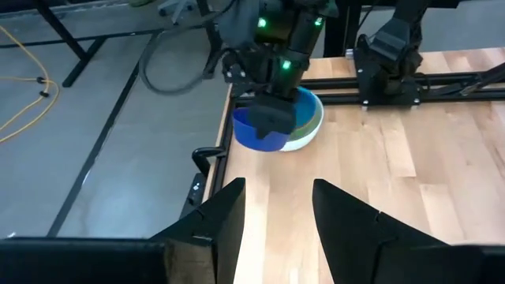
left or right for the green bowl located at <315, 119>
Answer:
right
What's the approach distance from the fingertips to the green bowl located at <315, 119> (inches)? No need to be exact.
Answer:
16
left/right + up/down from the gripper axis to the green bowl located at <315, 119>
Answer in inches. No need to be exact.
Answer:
4 to the right / 3 down
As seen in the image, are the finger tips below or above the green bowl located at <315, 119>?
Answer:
below
